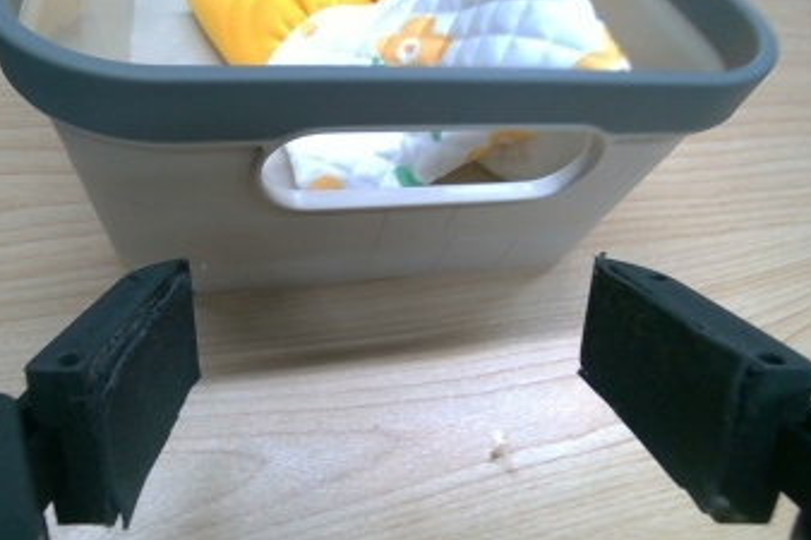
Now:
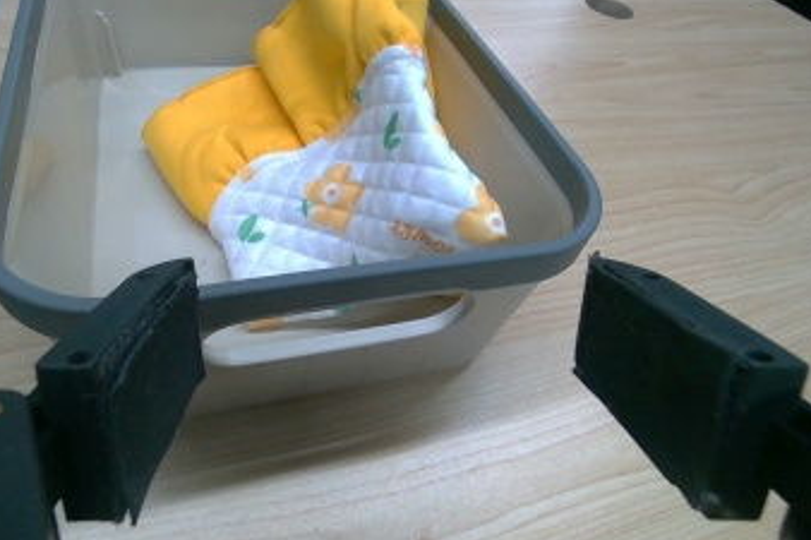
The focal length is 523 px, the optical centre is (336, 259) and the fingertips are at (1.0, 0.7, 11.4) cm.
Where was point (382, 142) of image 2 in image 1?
out of view
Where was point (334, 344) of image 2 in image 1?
[420, 198]
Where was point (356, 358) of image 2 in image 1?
[438, 227]
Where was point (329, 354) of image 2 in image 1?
[413, 209]
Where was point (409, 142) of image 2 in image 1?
out of view
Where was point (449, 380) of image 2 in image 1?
[530, 281]
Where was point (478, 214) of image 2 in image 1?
[603, 61]
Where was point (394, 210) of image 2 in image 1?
[494, 56]
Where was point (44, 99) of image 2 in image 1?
out of view
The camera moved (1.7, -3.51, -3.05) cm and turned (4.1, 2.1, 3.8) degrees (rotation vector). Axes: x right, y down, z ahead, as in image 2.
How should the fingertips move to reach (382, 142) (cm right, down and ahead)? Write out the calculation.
Match in image 1: out of view, so can't triangulate
Estimated depth ≈ 20.9 cm
Right of the camera = (x − centre x) × depth / focal length = (382 − 336) × 20.9 / 523 = 1.8 cm
Down from the camera = (y − centre y) × depth / focal length = (142 − 259) × 20.9 / 523 = -4.7 cm
Offset = (right, down, depth) − fingertips = (1.8, -4.7, 20.9) − (1.0, 0.7, 11.4) = (0.8, -5.4, 9.5) cm
Between the fingers? no
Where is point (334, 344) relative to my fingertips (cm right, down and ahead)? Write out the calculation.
Match in image 1: (420, 198)
Lens distortion: small
With the camera's turn undone = (420, 198) rotated by (-4.1, -2.1, -3.8) degrees = (397, 231)
Shift in y = 231 − 344 = -113 px
Pixels from centre = 231 − 259 = -28 px
Depth = (focal length × move down − pixels from centre × move ahead) / shift = (523 × (-3.51) − (-28) × (-3.05)) / (-113) = (-1835.73 − 85.4) / (-113) = -1921.13 / (-113) = 17.0 cm
Right of the camera = (x − centre x) × depth / focal length = (334 − 336) × 17.0 / 523 = -0.1 cm
Down from the camera = (y − centre y) × depth / focal length = (344 − 259) × 17.0 / 523 = 2.8 cm
Offset = (right, down, depth) − fingertips = (-0.1, 2.8, 17.0) − (1.0, 0.7, 11.4) = (-1.1, 2.1, 5.6) cm
Between the fingers? no
